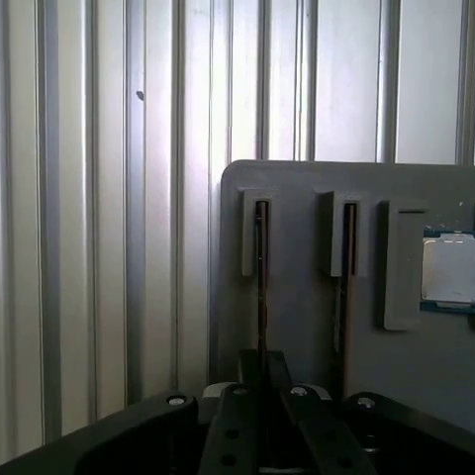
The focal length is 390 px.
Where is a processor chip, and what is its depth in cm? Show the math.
Location: (462, 259)
Edges: (460, 312), (463, 232)
Size in pixels = √((463 − 460)² + (312 − 232)²) = 80 px
Real size ≈ 3.6 cm
Distance from the camera = focal length × real size ÷ size in pixels = 390 × 3.6 ÷ 80 = 17.6 cm
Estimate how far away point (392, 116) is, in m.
0.185
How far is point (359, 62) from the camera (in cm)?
18.3
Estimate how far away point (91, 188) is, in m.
0.182
